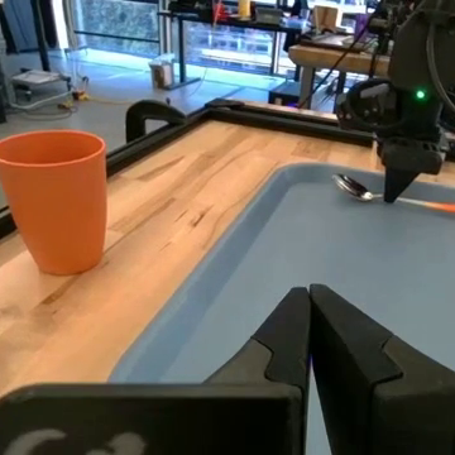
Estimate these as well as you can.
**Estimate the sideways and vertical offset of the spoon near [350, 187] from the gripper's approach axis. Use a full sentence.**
The sideways and vertical offset from the gripper's axis to the spoon near [350, 187] is 9.4 centimeters right and 7.3 centimeters down.

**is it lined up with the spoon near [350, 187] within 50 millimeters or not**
No.

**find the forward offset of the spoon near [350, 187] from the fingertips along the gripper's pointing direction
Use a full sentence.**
Projected onto the approach axis, the distance from the fingertips to the spoon near [350, 187] comes to 42.4 centimeters.

